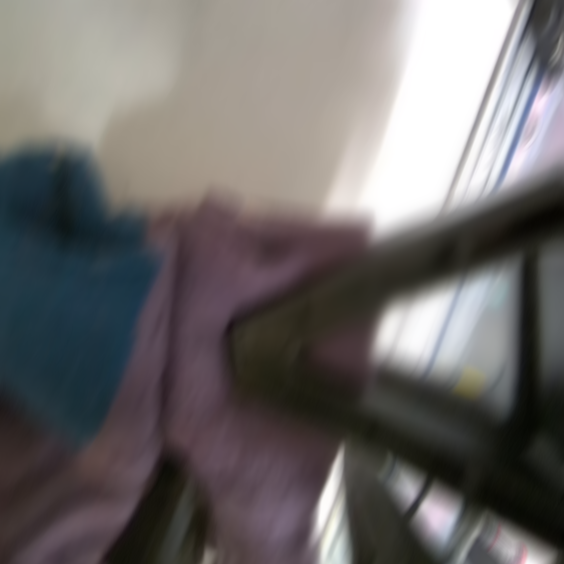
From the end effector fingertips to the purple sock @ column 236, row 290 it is 1.9 inches.
